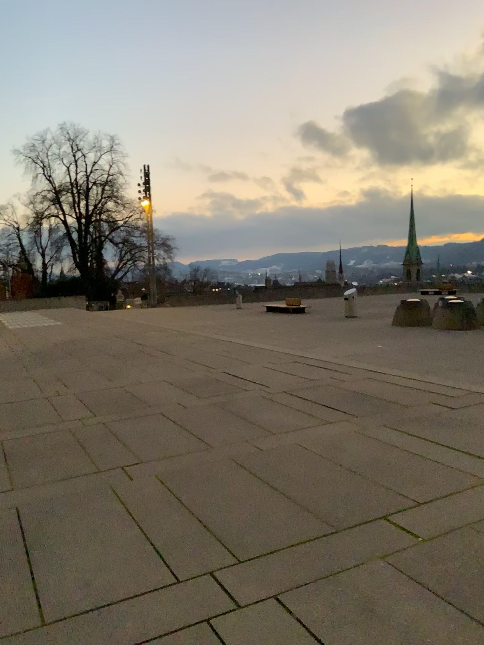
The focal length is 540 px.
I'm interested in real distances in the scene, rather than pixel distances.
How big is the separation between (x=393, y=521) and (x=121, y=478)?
2.33 m

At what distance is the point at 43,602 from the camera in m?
2.92

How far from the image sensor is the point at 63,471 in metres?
4.89

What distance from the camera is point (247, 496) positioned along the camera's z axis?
4.20 meters

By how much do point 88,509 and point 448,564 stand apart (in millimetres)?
2573

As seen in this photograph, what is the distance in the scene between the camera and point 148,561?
3316 mm

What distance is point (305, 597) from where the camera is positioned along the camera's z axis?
2.88 meters

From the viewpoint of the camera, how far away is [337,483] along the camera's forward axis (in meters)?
4.33

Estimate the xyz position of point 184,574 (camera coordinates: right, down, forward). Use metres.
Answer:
(-0.33, 1.52, 3.15)

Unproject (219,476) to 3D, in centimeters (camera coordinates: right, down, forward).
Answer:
(-19, 139, 463)

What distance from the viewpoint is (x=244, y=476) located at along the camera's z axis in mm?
4605

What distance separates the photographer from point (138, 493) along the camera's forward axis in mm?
4363

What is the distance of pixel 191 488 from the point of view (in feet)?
14.5

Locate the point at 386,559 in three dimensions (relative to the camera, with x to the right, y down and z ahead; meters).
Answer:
(0.86, 1.46, 3.20)
